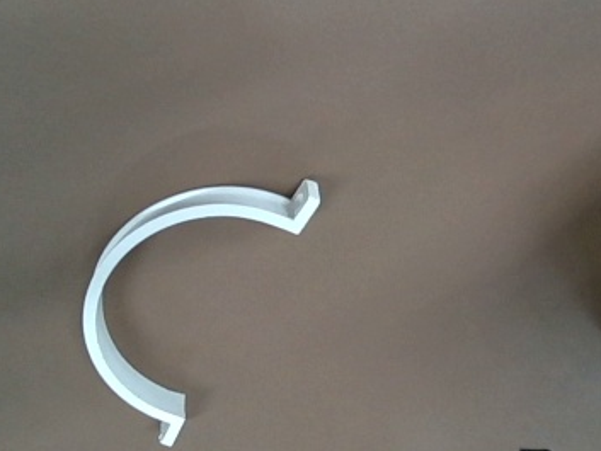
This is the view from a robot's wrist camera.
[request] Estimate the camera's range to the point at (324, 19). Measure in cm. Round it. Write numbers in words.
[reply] Thirty-five centimetres
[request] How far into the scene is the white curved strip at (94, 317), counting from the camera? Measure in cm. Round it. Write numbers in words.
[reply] Forty centimetres
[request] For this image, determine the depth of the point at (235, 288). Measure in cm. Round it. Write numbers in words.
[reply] Forty-two centimetres
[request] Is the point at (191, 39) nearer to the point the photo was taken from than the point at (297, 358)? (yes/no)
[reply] Yes
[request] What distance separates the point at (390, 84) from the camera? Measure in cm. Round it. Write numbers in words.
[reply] Thirty-seven centimetres
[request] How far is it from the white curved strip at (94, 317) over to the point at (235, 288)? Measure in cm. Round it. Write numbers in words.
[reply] Eight centimetres
